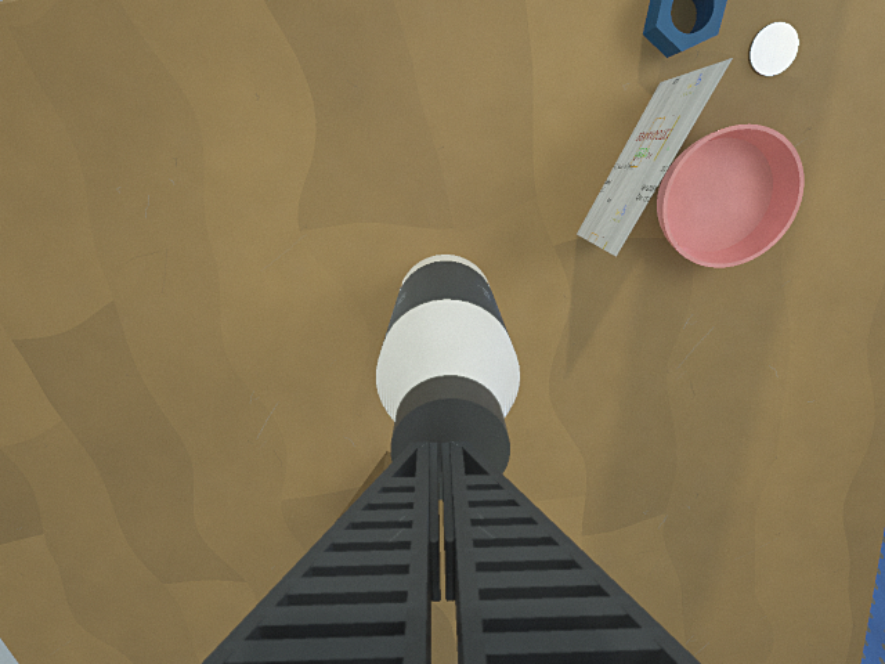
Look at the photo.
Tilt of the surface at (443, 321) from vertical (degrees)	22
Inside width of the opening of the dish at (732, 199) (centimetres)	5.8
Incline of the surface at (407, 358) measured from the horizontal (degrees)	68
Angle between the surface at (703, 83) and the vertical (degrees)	0
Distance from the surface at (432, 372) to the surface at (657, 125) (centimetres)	14.5
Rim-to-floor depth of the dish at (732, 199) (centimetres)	1.3
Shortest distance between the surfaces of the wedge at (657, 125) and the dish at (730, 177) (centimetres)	0.8
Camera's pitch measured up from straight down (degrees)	20
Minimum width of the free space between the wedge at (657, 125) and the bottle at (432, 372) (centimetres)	4.9
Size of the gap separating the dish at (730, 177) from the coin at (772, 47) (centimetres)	2.4
